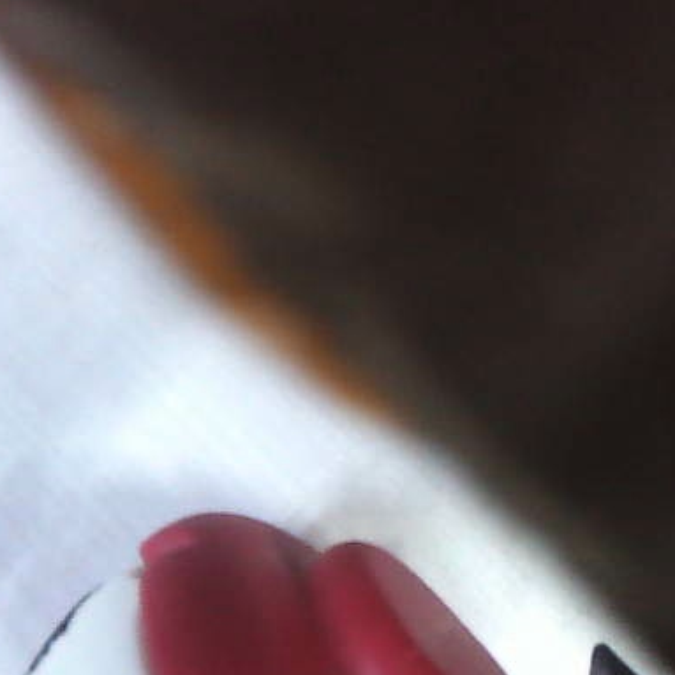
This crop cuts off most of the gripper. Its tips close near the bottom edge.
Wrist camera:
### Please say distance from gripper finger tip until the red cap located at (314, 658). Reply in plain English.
The gap between the jaw tips and the red cap located at (314, 658) is about 0.007 meters.

